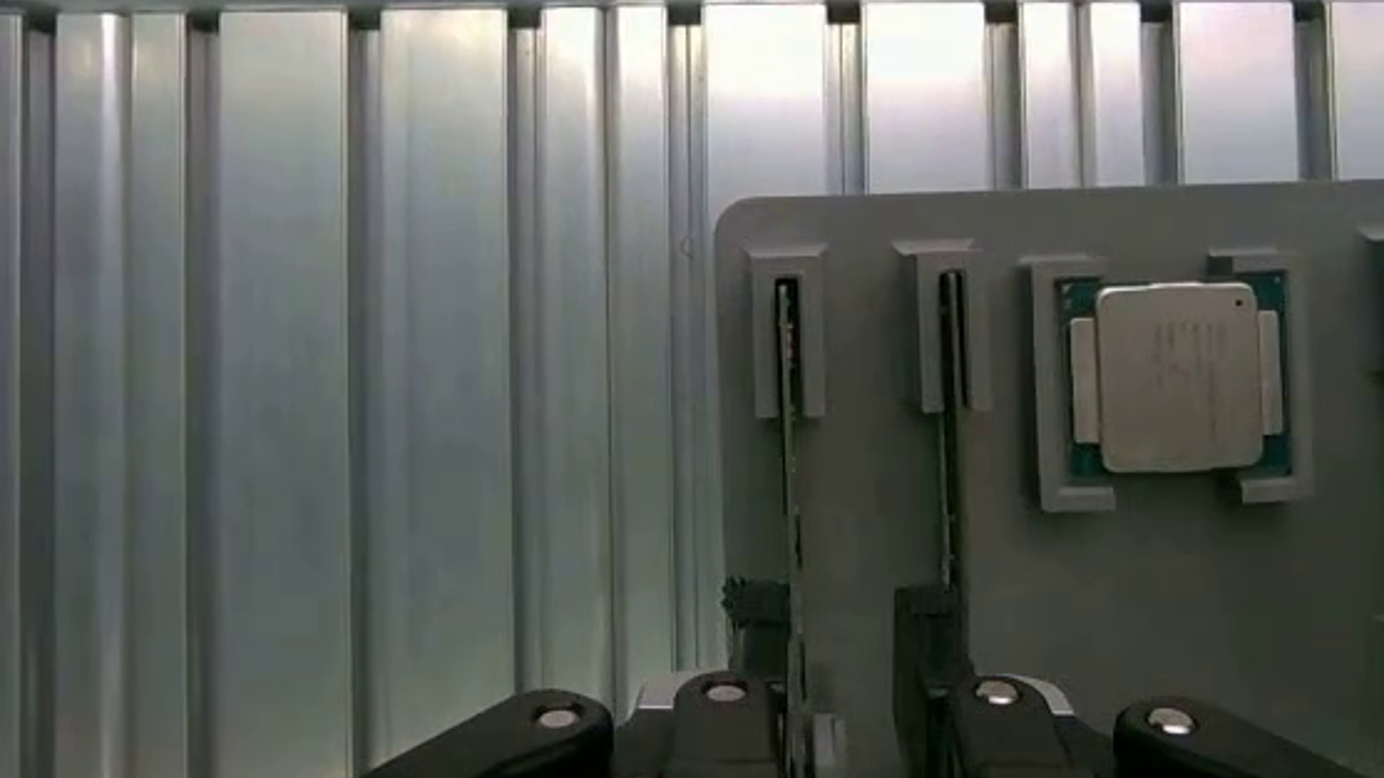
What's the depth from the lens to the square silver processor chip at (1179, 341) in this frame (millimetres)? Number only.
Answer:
224
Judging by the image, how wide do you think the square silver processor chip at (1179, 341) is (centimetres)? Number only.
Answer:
3.8
